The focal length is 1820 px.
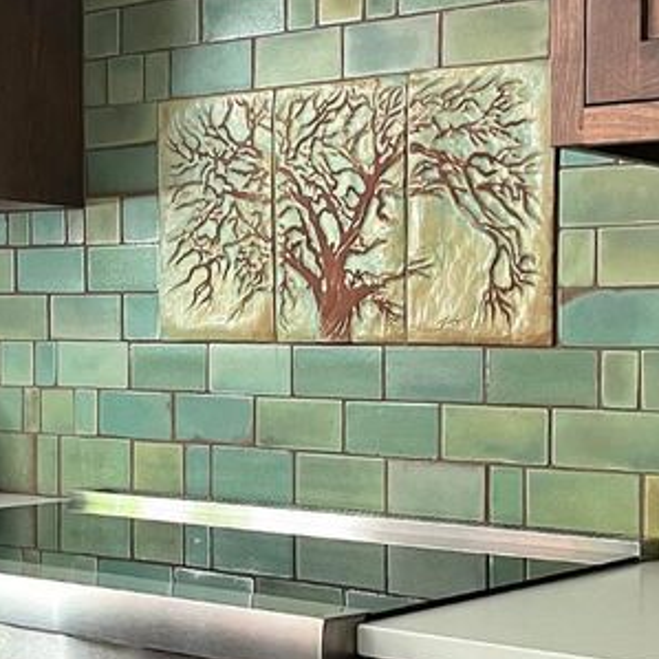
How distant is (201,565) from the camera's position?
2063 mm

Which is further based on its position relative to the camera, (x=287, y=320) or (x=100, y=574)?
(x=287, y=320)

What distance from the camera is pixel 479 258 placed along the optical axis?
2.30 meters

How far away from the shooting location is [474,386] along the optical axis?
232 centimetres

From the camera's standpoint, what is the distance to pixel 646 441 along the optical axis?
85.4 inches

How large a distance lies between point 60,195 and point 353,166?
1.81ft

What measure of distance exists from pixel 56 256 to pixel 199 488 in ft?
1.49

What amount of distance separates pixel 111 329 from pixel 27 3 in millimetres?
510

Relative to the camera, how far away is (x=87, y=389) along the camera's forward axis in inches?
109

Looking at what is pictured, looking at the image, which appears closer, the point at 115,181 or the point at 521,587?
the point at 521,587

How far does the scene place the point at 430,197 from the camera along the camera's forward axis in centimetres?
235

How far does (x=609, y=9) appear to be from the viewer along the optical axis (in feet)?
5.98

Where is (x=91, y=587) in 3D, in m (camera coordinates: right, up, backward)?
(-0.24, -0.26, -1.87)

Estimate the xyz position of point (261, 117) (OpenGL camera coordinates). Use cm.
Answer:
(-9, 29, -252)

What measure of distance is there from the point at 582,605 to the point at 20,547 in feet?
2.34

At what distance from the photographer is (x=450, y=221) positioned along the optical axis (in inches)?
91.6

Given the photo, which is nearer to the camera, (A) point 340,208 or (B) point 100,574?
(B) point 100,574

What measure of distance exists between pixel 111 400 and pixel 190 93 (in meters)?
0.48

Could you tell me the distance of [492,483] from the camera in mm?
2310

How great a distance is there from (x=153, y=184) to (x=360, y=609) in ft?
3.59

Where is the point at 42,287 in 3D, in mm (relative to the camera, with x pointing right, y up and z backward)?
(-449, 64, -2836)
